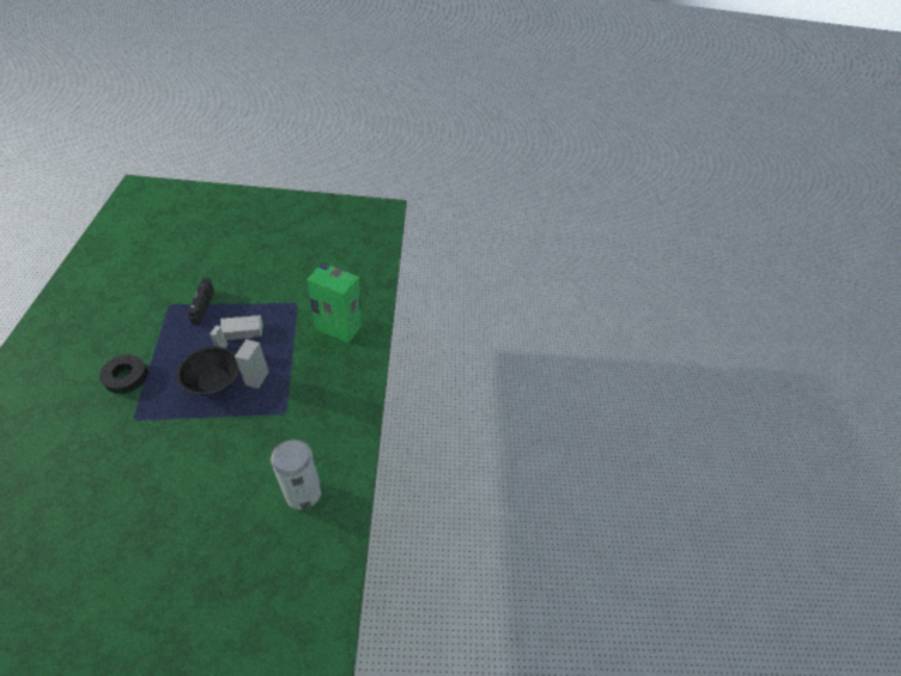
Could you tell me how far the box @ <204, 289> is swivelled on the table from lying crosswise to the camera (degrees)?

90 deg

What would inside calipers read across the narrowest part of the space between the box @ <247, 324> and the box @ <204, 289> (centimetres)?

4.3cm

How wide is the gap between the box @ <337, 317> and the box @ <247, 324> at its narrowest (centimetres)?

9.9cm

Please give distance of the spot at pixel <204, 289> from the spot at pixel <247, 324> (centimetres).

11.8cm

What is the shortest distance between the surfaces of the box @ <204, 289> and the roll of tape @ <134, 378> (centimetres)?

10.9cm

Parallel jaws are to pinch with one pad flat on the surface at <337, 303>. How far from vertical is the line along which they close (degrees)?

90 deg

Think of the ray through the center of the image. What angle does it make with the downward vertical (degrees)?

39 deg

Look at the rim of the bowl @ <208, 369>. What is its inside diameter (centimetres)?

9.2cm

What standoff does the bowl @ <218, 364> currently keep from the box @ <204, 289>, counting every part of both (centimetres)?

8.5cm

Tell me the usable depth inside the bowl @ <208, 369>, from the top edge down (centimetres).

3.0cm

